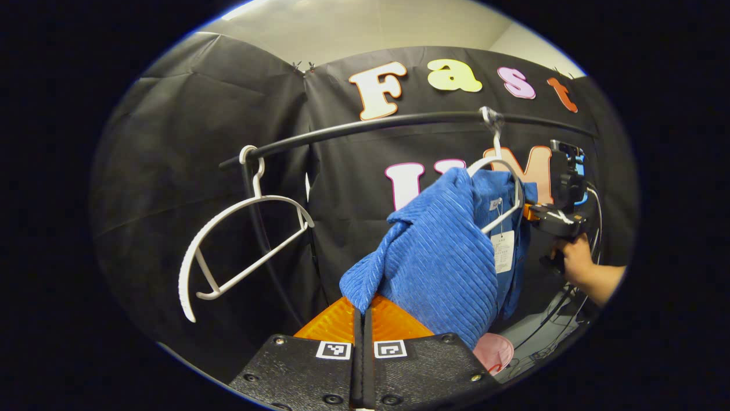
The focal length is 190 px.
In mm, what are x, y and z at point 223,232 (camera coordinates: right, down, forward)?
(-320, 68, 328)

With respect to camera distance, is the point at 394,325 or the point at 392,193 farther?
the point at 392,193

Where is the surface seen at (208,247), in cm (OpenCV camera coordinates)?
(-33.7, 10.3, 28.3)

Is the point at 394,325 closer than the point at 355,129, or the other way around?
the point at 394,325

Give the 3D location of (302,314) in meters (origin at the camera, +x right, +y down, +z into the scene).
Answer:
(-0.272, 0.544, 0.651)

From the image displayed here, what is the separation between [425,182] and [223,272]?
2.324 feet

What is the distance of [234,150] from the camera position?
37.0 cm

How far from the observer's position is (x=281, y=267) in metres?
0.599

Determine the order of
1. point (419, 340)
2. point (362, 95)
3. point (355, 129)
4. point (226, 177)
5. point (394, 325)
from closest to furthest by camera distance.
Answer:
point (419, 340)
point (394, 325)
point (355, 129)
point (226, 177)
point (362, 95)

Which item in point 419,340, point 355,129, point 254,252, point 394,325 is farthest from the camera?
point 254,252

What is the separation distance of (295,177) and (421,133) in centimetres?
51.4

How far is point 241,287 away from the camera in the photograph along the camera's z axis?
1.307ft

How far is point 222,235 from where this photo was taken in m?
0.324

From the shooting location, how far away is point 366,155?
2.301 feet

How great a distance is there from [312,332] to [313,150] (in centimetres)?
74.8

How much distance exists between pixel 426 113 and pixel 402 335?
0.819 ft

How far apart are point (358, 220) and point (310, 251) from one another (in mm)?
251

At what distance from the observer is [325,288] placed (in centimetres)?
77.9

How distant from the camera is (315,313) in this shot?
2.328 feet

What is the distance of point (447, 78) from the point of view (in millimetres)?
531

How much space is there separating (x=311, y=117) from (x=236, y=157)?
656 millimetres

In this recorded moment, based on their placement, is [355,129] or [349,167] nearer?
[355,129]

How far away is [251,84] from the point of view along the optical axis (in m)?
0.404
